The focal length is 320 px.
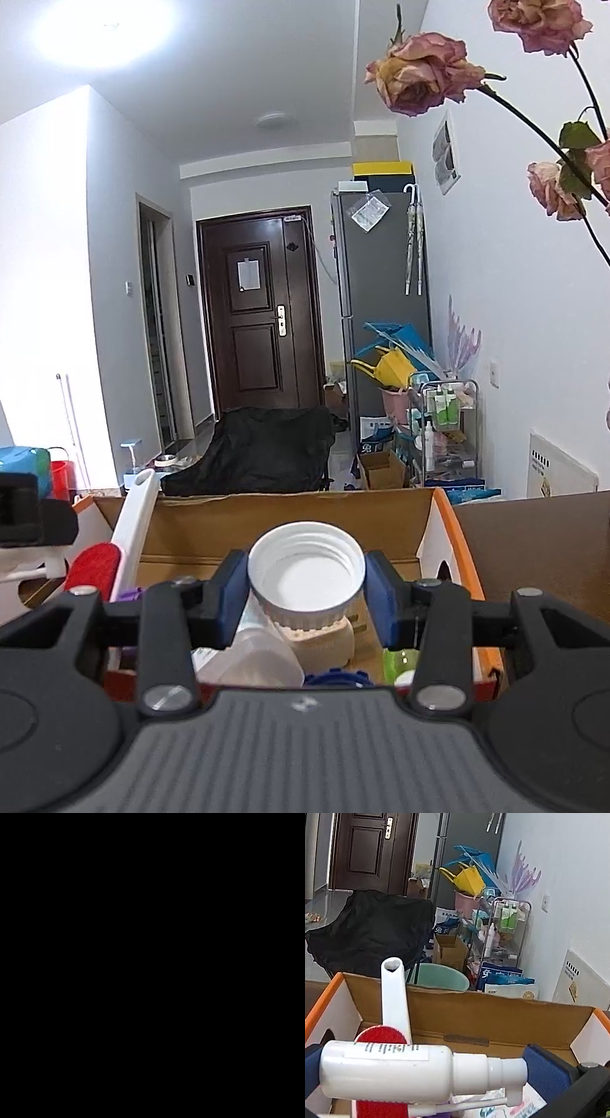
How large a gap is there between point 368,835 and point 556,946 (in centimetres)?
349.2

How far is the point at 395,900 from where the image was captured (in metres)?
1.59

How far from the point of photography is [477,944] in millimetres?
2131

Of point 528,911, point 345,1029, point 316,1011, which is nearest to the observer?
point 316,1011

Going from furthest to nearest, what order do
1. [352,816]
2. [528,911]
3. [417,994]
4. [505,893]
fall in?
[352,816]
[505,893]
[528,911]
[417,994]

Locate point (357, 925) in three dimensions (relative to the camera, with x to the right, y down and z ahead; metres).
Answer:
(-0.507, -0.204, 1.578)

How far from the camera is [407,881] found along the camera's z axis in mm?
4384

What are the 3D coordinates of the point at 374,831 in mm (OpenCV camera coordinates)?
(-1112, -1863, 4098)

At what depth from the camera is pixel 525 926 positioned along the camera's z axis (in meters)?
1.96

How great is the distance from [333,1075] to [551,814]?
195.9cm

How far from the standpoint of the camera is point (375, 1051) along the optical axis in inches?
5.11

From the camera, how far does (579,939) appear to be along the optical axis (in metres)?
1.37

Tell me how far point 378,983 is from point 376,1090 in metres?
0.25

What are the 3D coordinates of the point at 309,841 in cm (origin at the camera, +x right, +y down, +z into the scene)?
(-171.1, -147.3, 330.7)

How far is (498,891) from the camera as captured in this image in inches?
86.18

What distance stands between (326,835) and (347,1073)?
14.588 feet

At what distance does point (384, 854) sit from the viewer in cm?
424.0

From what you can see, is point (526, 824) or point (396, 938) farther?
point (526, 824)

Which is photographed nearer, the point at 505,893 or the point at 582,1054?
the point at 582,1054

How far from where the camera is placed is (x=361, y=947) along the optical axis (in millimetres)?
1541

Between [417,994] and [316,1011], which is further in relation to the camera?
[417,994]

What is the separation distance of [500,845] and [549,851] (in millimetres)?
1033

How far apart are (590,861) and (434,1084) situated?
4.691 feet
